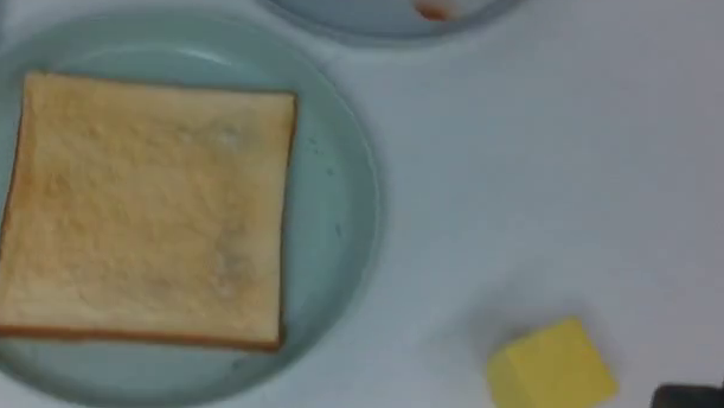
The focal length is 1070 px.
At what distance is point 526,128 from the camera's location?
49.6cm

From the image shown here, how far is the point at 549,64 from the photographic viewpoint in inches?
20.22

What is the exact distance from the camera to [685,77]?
52.3 centimetres

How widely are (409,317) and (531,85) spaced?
133 millimetres

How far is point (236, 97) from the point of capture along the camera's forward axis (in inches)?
17.79

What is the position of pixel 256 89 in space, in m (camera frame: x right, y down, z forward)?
(-0.047, -0.051, 0.473)

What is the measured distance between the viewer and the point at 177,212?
1.393 feet

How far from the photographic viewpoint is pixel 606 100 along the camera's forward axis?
1.673 ft

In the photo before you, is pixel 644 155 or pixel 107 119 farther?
pixel 644 155

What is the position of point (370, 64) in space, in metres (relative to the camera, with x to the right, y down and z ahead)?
(0.004, -0.065, 0.497)

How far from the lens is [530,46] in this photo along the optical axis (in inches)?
20.31

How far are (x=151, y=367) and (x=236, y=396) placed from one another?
40 millimetres

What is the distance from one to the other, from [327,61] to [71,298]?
0.544ft

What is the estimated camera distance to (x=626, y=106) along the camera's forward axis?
51.0 centimetres

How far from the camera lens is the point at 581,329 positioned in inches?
16.49

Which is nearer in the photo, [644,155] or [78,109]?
[78,109]

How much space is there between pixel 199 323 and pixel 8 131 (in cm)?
12.1

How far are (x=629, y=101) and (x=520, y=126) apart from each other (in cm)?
5.7

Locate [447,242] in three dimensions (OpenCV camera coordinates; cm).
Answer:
(3.7, 1.7, 46.4)

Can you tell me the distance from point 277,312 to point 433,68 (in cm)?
15.2
